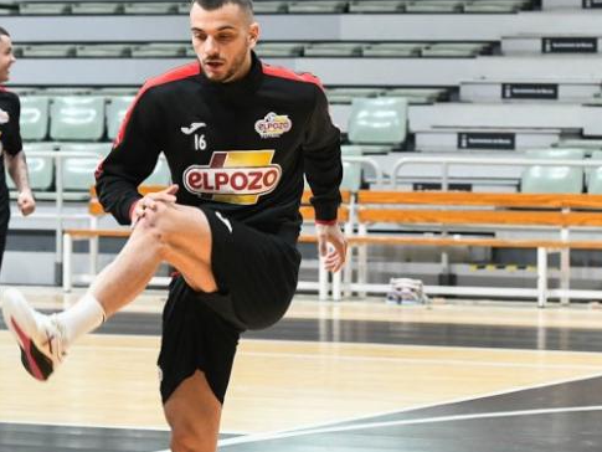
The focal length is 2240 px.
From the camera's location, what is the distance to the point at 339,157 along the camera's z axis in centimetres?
650

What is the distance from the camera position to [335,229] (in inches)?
263

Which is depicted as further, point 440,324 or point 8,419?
point 440,324

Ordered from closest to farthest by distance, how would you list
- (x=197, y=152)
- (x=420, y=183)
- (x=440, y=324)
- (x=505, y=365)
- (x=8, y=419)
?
(x=197, y=152) < (x=8, y=419) < (x=505, y=365) < (x=440, y=324) < (x=420, y=183)

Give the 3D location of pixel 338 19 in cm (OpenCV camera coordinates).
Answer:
(37, -208, 2276)

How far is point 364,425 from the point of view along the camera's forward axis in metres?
11.0

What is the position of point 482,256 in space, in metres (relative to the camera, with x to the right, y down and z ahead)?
(1.63, 0.28, 20.32)

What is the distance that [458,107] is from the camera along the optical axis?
70.4 feet

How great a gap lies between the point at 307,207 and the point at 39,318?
13.3m

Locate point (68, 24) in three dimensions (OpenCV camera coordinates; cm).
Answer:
(-245, -213, 2362)

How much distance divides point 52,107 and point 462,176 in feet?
14.2

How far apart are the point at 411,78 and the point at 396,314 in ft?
15.1

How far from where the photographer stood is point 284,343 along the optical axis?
15408 millimetres

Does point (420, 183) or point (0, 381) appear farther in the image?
point (420, 183)

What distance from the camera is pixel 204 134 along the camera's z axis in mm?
6121

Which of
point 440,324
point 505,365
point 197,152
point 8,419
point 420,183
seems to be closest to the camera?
point 197,152

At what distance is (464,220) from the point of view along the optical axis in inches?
741

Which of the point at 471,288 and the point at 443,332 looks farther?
the point at 471,288

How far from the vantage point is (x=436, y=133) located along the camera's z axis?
842 inches

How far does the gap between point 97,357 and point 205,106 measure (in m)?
8.47

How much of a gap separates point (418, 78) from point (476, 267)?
2.65 meters

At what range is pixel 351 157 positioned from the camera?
19932 millimetres

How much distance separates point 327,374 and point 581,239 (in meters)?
5.68
